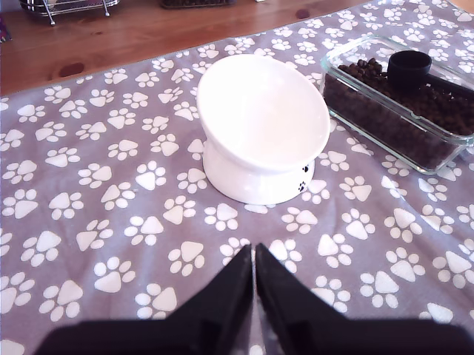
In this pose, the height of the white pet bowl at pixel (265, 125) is 9 cm.
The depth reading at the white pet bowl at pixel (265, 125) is 34 cm.
